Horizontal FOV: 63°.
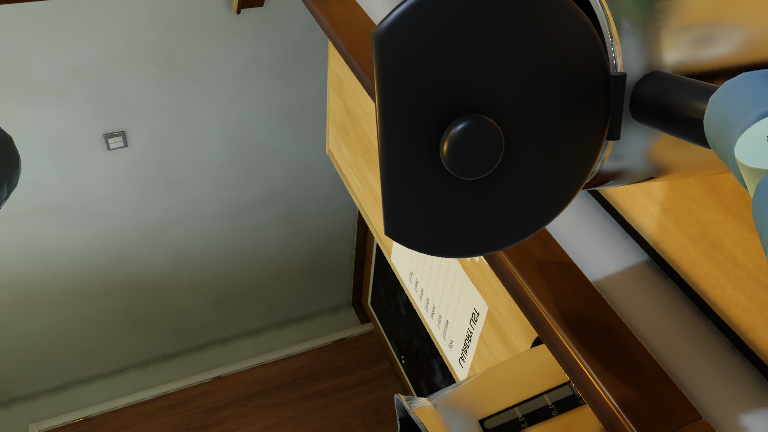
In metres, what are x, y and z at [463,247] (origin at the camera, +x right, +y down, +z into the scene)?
(0.034, 0.013, 0.268)

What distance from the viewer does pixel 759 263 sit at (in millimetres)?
465

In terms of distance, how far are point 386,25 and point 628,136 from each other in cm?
12.7

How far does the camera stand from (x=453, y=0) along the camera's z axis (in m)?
0.23

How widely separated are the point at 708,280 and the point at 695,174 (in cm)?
21.8

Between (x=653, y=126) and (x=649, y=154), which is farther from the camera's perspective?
(x=649, y=154)

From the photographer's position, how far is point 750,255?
0.47m

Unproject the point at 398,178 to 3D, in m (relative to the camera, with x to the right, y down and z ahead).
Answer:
(0.006, -0.015, 0.246)

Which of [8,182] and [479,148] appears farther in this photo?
[479,148]

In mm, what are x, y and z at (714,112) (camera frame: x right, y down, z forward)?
(59, -19, 112)

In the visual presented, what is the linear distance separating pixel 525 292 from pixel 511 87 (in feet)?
0.96

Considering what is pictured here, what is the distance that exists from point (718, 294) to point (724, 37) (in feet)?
0.97

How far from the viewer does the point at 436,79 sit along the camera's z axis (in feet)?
0.76

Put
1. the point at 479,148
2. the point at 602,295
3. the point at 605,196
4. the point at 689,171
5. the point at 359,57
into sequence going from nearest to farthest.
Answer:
the point at 479,148
the point at 689,171
the point at 602,295
the point at 605,196
the point at 359,57

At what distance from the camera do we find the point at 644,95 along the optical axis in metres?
0.26

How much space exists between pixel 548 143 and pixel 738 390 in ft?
1.12

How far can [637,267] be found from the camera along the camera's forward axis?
1.846ft

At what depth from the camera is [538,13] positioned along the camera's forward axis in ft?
0.77

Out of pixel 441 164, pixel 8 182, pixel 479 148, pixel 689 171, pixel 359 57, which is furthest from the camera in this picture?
pixel 359 57

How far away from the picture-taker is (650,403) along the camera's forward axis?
1.417 feet

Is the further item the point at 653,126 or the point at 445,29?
the point at 653,126

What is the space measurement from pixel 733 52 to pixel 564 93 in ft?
0.30

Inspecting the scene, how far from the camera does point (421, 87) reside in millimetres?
232
